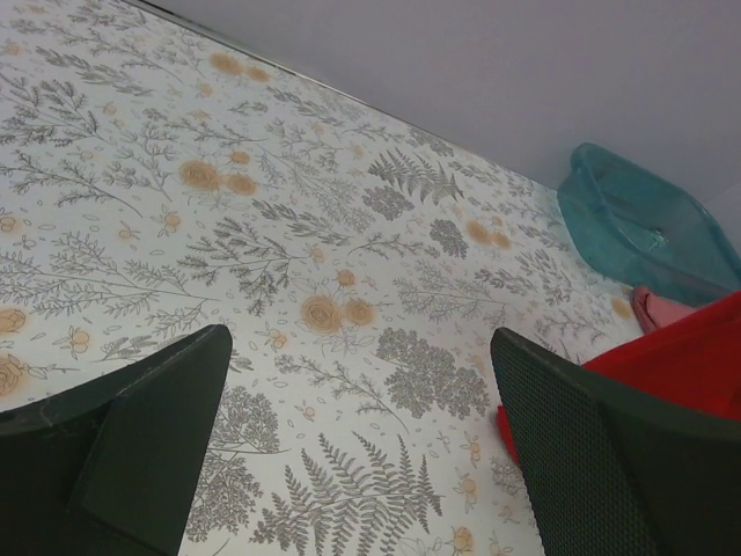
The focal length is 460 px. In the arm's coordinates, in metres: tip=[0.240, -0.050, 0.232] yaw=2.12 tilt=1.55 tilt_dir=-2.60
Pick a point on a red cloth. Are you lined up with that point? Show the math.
Red cloth: pixel (686, 364)
Where the gripper would land if lowered straight down: (207, 488)
Offset right in the picture ≈ 0.264 m
Offset up in the picture ≈ 0.069 m
Picture right, in the arm's axes = (cos(yaw), sin(yaw)) = (cos(2.12), sin(2.12)) = (-0.522, 0.853)
Picture up, in the arm's axes = (-sin(yaw), cos(yaw)) = (-0.853, -0.522)
Move = offset right * picture right + offset up * picture up = 0.264 * (-0.522, 0.853) + 0.069 * (-0.853, -0.522) = (-0.197, 0.189) m
Goal = tip + move = (0.240, -0.050) + (-0.197, 0.189) = (0.043, 0.139) m
Length of the move = sqrt((-0.197)^2 + 0.189^2) = 0.273 m
Lined up (within 0.02 m)? 0.273 >= 0.02, so no
